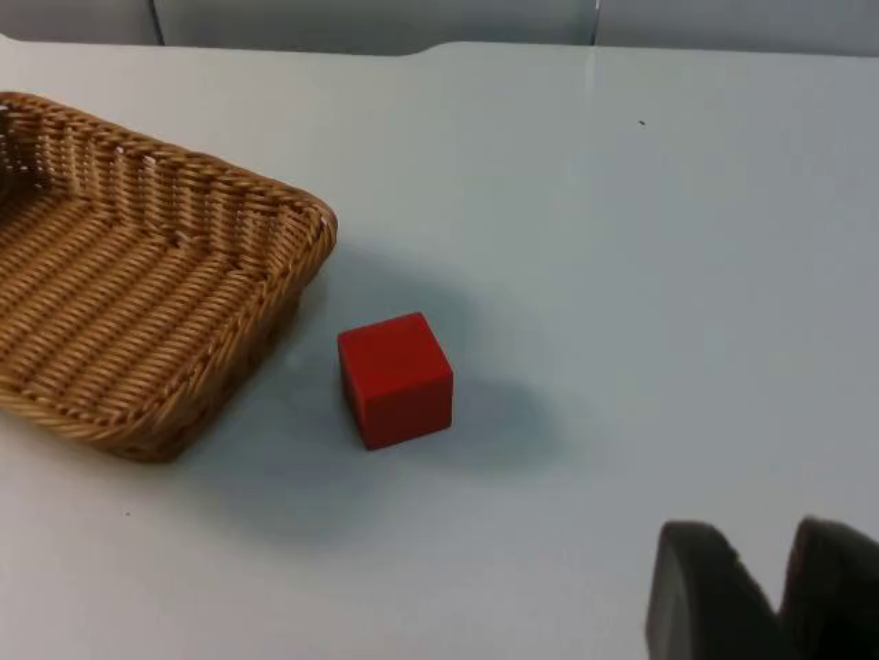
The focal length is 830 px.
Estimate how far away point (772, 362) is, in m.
0.506
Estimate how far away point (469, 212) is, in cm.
60.3
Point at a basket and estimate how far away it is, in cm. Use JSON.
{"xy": [157, 261], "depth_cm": 54.8}
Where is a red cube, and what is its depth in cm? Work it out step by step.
Position in the image: (394, 365)
Edges: (380, 323), (415, 436)
Size in the image = √((415 - 380)² + (436 - 323)²) = 118 px
Real size ≈ 6.5 cm
Depth = focal length × real size / size in the image = 830 × 6.5 / 118 = 45.7 cm
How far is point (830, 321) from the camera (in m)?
0.528
